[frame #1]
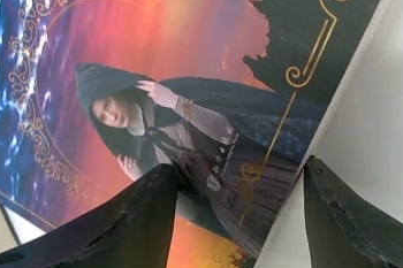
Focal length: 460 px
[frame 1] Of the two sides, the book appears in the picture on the left.
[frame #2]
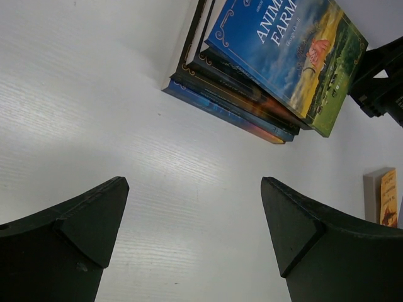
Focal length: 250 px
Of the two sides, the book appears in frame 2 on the right.
